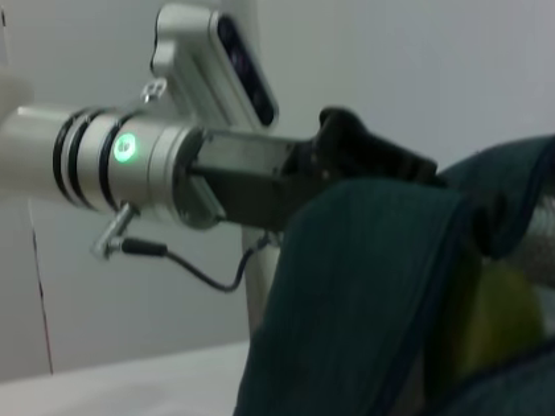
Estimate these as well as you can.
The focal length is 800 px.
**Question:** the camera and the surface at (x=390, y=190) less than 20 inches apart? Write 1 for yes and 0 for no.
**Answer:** 1

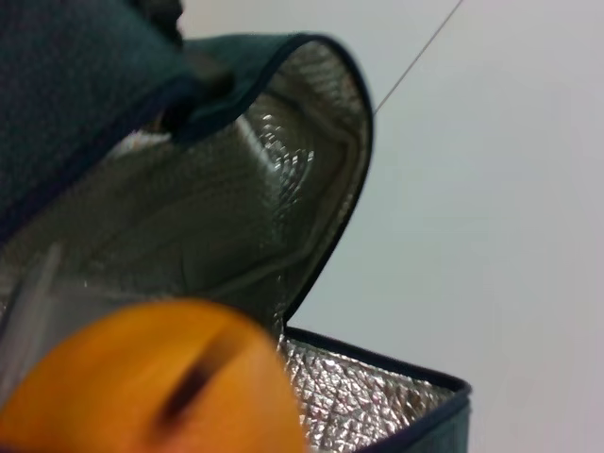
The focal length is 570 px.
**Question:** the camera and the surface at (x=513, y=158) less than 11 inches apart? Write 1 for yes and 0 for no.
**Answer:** 0

